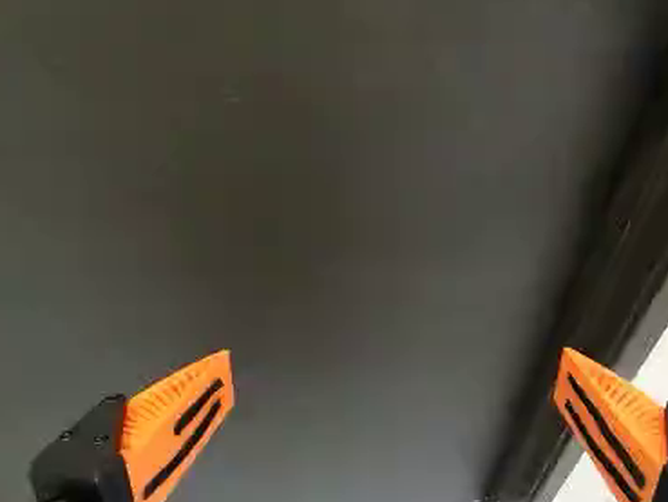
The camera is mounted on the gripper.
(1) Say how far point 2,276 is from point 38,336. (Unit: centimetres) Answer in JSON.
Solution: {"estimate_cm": 7.9}
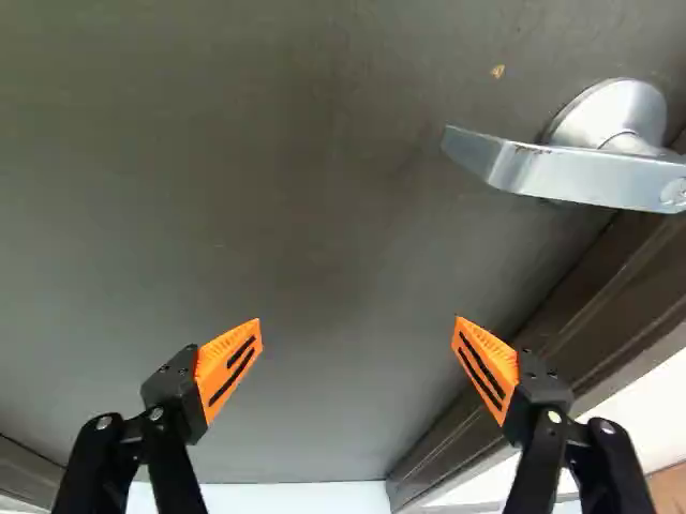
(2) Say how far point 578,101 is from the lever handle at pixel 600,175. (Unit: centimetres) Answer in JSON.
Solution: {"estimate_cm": 7.6}
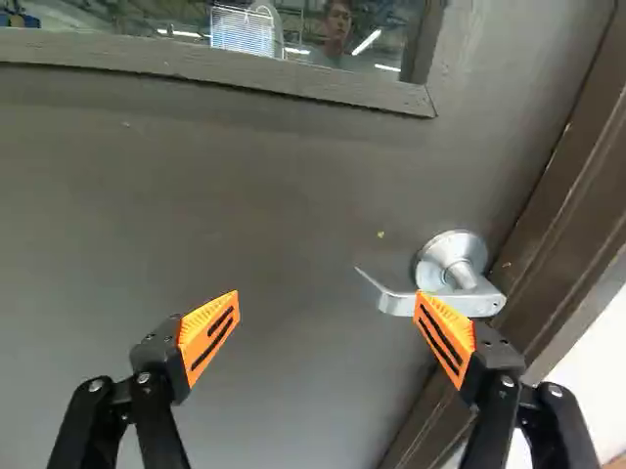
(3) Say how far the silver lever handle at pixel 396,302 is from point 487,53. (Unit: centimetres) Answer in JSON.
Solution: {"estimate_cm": 21.9}
